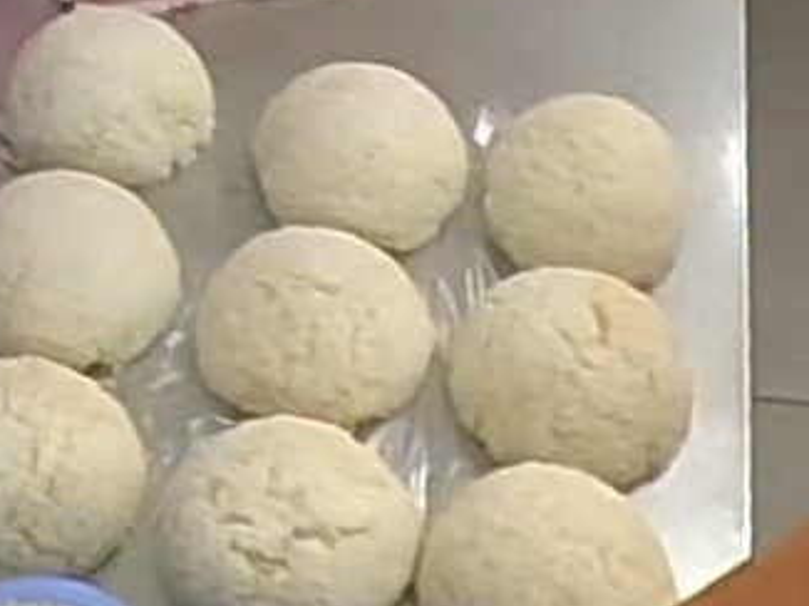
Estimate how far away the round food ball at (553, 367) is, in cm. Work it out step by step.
Endpoints: (444, 384), (695, 384)
True size ≈ 10.1 cm
Apparent size = 695 − 444 = 251 px
Focal length ≈ 1710 px
Depth = focal length × true size / apparent size = 1710 × 10.1 / 251 = 68.8 cm
